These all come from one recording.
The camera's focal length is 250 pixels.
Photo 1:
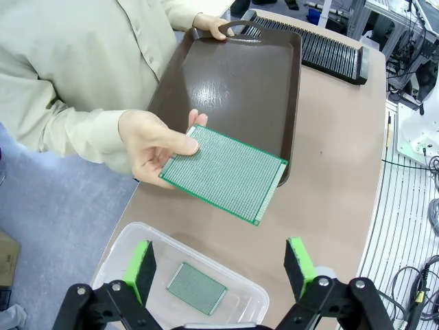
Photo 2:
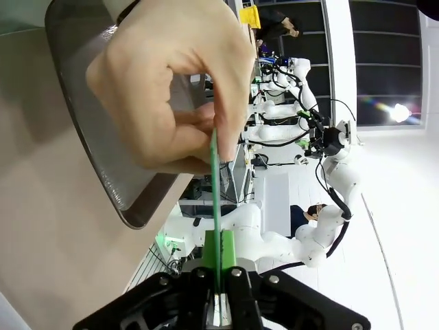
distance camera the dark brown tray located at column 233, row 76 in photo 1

About 52.7 centimeters from the camera.

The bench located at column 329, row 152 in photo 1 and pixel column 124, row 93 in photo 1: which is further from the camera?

The bench located at column 329, row 152 in photo 1 is the farther one.

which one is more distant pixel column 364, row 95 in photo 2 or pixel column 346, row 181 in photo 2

It's pixel column 364, row 95 in photo 2.

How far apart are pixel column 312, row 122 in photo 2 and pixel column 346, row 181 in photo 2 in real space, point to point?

Around 22.3 centimeters.

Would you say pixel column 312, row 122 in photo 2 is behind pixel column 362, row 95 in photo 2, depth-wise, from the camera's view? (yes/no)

No

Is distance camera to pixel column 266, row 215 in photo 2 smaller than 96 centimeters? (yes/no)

No

